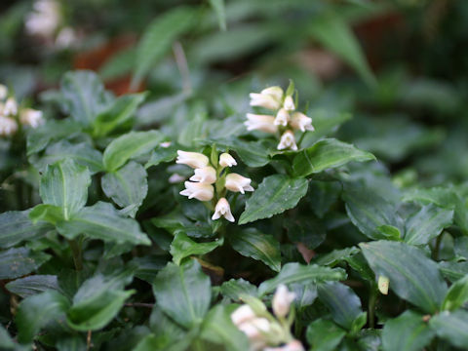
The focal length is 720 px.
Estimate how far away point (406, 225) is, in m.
0.30
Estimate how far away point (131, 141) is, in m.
0.31
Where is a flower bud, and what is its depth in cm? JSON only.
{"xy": [198, 191], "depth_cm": 28.1}
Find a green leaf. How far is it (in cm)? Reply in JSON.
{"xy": [103, 225], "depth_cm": 26.0}
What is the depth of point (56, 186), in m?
0.28
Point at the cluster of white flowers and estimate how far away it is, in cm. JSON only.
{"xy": [211, 178], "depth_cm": 27.9}
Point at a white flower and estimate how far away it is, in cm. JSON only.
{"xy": [282, 300], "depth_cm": 23.7}
